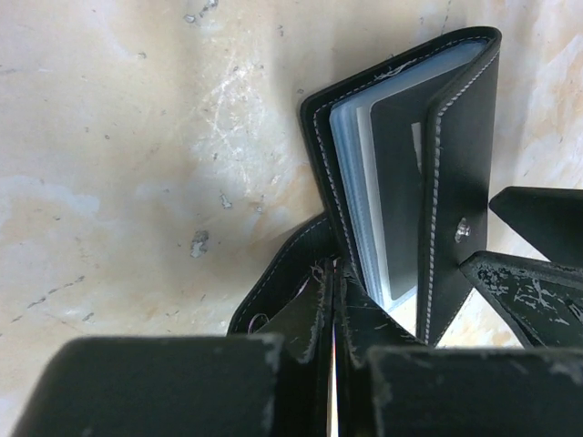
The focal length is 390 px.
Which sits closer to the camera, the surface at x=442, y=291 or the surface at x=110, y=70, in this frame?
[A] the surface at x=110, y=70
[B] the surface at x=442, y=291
A
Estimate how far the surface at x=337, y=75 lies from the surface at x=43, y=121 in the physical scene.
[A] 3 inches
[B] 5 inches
A
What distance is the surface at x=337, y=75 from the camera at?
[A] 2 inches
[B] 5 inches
B
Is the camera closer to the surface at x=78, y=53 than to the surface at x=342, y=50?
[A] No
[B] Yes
B
